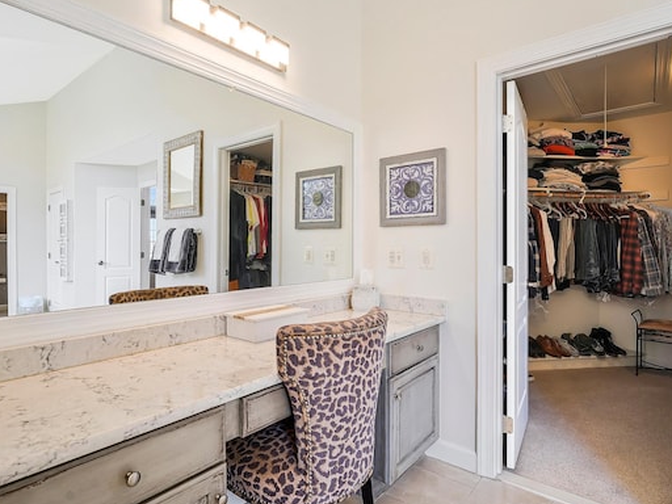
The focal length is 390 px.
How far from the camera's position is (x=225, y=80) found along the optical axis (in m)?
1.71

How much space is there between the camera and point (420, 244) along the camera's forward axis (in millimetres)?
2277

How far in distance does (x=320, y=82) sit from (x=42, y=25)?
1.35m

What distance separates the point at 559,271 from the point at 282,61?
3.05 metres

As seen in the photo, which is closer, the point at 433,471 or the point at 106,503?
the point at 106,503

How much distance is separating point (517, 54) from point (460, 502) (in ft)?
7.06

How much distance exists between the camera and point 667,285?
3.55 metres

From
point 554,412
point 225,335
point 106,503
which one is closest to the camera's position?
point 106,503

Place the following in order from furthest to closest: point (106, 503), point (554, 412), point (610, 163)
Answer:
point (610, 163), point (554, 412), point (106, 503)

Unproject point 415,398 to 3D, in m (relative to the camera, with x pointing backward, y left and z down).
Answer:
(-1.94, -0.38, 0.71)

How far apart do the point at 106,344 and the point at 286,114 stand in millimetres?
1376

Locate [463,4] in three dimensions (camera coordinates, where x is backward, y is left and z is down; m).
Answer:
(-2.13, -0.69, -1.33)

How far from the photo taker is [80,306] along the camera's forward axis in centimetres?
129

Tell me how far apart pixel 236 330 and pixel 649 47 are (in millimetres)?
3262

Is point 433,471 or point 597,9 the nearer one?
point 597,9

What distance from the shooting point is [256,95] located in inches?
73.5

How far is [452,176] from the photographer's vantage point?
2161mm

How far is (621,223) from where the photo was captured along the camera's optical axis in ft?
11.9

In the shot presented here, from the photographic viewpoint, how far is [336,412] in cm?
126

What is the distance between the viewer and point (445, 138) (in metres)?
2.18

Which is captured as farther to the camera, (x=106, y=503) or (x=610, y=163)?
(x=610, y=163)

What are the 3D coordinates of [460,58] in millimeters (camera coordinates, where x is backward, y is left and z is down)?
(-2135, -665, -1044)

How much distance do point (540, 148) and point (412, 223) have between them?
6.92 feet
